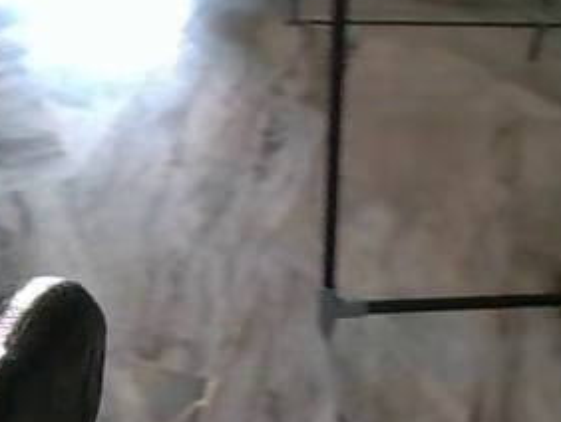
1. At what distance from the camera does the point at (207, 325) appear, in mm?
996 millimeters
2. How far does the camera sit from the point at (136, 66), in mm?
1370 millimeters
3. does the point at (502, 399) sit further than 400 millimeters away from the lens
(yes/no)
Yes
